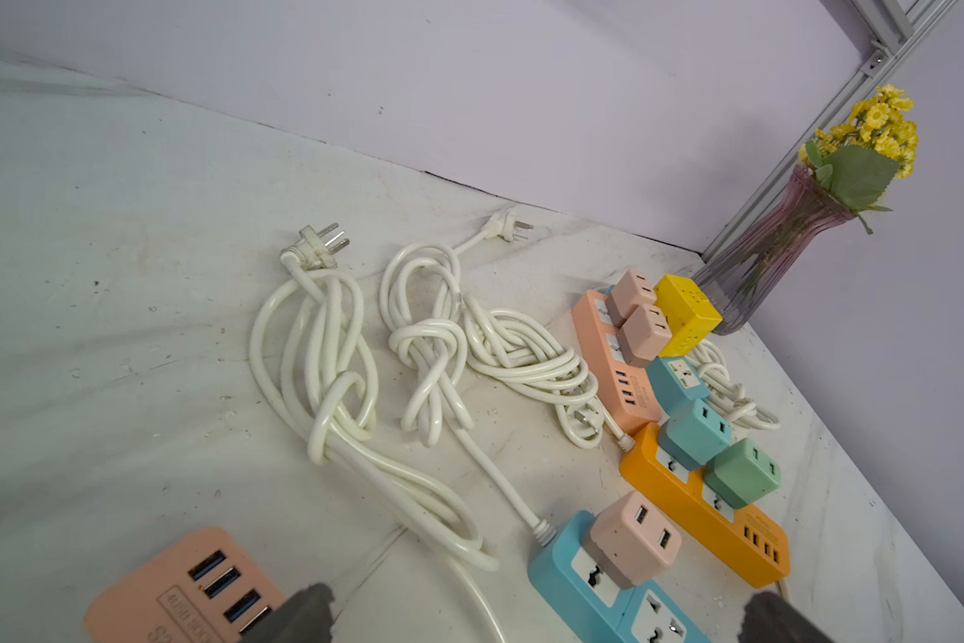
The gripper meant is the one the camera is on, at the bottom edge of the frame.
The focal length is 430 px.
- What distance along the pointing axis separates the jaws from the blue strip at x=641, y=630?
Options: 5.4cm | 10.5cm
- 10.5cm
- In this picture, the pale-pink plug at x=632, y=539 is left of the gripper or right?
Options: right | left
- right
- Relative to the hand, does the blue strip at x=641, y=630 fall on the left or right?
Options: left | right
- right
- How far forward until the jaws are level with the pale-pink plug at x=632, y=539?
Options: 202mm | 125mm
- 125mm
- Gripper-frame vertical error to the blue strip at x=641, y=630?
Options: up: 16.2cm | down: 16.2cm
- down: 16.2cm
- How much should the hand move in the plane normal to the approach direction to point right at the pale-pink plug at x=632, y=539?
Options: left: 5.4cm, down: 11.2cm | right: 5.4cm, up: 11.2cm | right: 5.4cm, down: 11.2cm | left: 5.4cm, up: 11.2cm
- right: 5.4cm, down: 11.2cm
